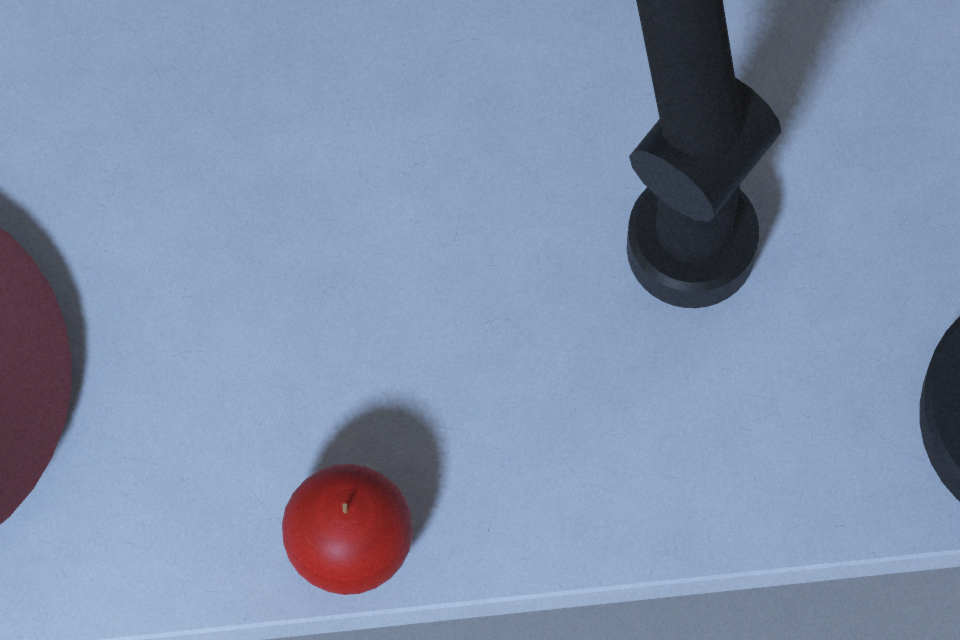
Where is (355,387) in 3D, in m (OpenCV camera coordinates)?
(-0.072, 0.039, 2.266)

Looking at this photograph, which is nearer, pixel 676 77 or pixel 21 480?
pixel 676 77

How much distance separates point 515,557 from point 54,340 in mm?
292

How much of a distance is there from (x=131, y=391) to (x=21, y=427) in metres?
0.068

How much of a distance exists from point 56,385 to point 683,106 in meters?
0.419

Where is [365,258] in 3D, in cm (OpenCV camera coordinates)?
(-6.7, -3.6, 229.3)

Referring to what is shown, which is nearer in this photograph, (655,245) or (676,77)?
(676,77)

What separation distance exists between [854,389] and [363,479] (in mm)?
296

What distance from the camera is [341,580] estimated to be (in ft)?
7.140

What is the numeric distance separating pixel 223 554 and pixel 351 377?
12.8 centimetres

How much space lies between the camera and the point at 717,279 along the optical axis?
225.2 centimetres

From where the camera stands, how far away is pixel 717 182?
212.0 cm

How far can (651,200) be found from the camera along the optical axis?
7.441 ft

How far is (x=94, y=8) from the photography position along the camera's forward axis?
2349 millimetres

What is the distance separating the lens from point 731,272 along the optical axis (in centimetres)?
225.3

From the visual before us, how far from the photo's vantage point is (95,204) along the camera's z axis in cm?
230.5

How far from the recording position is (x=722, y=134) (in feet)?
6.885

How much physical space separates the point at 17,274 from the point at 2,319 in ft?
0.090

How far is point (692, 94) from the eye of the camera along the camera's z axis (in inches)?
80.83

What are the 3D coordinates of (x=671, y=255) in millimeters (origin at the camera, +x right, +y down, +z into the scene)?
(110, -37, 2256)
